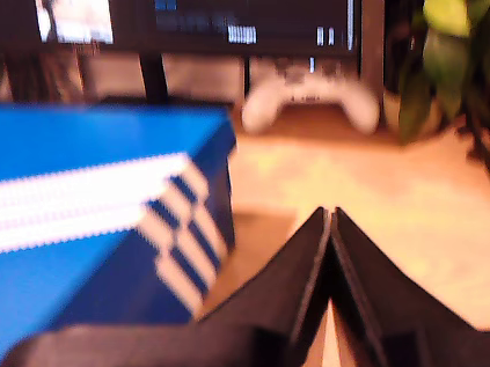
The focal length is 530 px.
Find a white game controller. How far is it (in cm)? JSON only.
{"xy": [309, 86], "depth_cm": 60.5}
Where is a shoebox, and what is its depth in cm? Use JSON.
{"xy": [60, 214], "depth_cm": 26.4}
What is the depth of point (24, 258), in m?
0.234
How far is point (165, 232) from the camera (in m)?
0.290
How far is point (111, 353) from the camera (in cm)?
5.4
